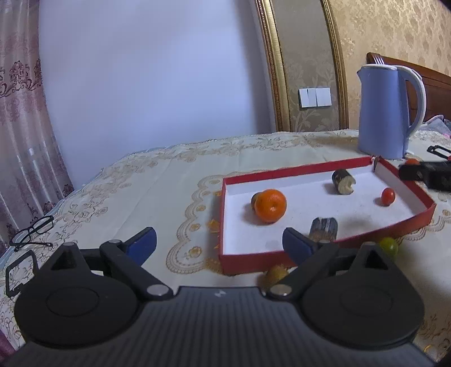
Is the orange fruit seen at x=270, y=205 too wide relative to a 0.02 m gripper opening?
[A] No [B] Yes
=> B
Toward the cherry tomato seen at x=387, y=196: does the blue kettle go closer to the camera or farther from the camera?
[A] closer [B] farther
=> A
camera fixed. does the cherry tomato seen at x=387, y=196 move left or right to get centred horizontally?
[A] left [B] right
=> A
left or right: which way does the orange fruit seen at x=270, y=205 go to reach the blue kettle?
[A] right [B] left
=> A
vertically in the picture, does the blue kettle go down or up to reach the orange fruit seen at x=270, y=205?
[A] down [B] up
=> A
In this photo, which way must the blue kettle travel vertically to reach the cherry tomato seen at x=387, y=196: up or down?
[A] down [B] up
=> A
